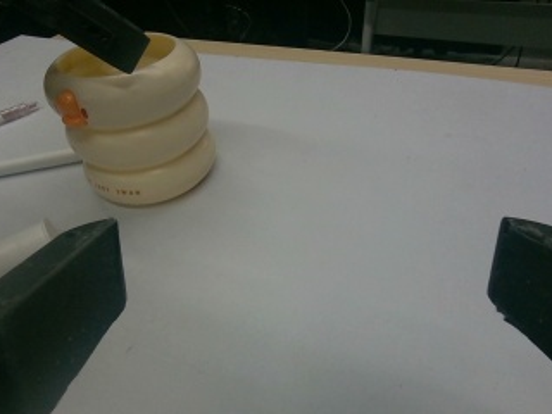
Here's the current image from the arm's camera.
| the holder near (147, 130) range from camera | 9.3 inches |
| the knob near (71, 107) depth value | 8.6 inches |
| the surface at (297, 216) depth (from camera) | 10.4 inches |
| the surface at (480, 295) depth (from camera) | 8.3 inches |
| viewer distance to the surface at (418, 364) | 7.3 inches |
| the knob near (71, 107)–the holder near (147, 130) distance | 1.7 inches |
